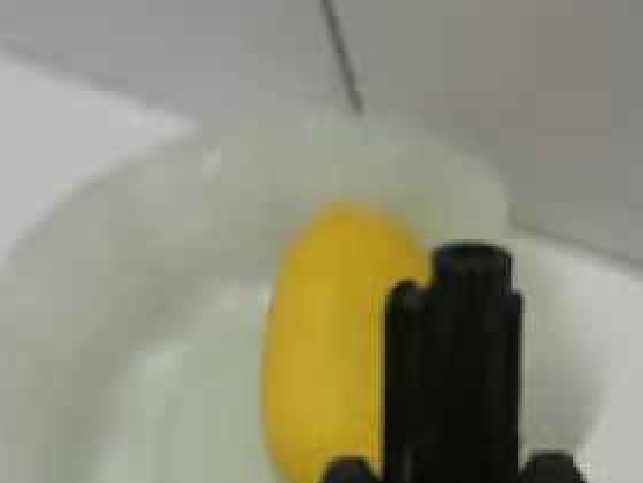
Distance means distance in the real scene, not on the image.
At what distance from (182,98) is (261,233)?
11.3 cm

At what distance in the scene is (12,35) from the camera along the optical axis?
0.619 m

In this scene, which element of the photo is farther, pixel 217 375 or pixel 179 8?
pixel 179 8

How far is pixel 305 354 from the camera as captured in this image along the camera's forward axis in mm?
385

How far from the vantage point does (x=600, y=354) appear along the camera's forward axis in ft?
1.382

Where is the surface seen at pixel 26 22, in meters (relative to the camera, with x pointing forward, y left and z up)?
(0.597, 0.143, 0.107)

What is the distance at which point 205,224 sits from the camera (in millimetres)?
477

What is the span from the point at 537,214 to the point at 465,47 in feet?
0.273

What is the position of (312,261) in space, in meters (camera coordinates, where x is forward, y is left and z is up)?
(0.407, 0.003, -0.007)

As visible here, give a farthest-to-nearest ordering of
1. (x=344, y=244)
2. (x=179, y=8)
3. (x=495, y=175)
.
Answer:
(x=179, y=8) → (x=495, y=175) → (x=344, y=244)

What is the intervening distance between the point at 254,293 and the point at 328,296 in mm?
90

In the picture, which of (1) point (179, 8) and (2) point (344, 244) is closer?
(2) point (344, 244)

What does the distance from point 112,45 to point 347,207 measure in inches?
7.48

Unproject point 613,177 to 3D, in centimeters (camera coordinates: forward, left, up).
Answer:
(41.1, -10.7, 2.4)

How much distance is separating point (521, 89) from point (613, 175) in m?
0.046

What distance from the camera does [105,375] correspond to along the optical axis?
46.1 cm

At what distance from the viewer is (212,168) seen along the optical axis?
1.557 ft

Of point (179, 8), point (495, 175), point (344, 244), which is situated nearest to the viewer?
point (344, 244)

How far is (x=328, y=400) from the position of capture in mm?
374

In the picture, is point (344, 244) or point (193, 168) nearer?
point (344, 244)

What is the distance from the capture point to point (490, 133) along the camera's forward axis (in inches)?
17.24

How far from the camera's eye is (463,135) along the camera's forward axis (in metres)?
0.448

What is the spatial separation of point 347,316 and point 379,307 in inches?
0.47
